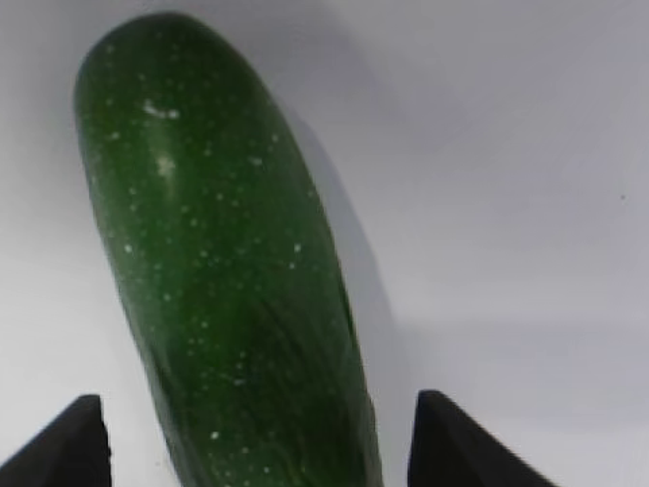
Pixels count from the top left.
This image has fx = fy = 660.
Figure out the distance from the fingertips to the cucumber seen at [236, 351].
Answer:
about 2.0 centimeters
